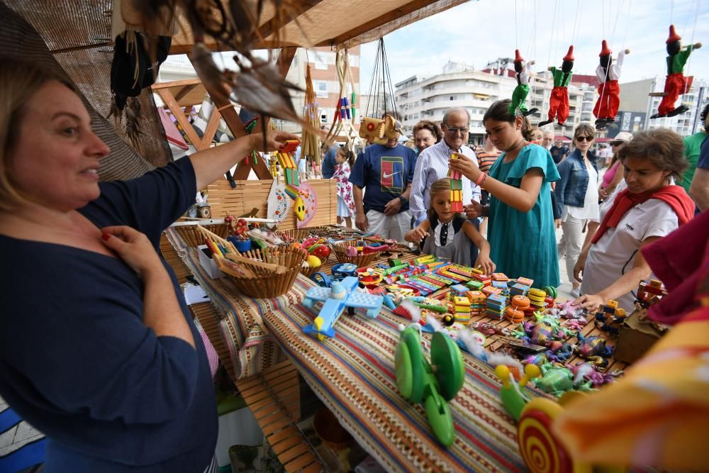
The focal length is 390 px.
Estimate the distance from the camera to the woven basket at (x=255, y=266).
94.1cm
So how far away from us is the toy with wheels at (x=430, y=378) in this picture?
60.7cm
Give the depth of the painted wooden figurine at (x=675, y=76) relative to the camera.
132.9cm
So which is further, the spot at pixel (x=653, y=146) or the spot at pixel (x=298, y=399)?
the spot at pixel (x=653, y=146)
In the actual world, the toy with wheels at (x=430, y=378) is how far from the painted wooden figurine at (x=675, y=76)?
143.8cm
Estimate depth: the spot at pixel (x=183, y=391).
54.7cm
